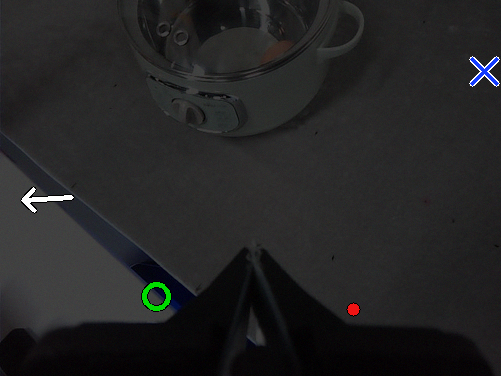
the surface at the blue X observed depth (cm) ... 47.9
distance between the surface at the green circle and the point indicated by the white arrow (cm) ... 22.9
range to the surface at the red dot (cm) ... 39.4
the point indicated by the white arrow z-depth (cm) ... 47.4
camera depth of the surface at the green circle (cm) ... 42.0
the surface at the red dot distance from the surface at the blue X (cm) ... 36.6
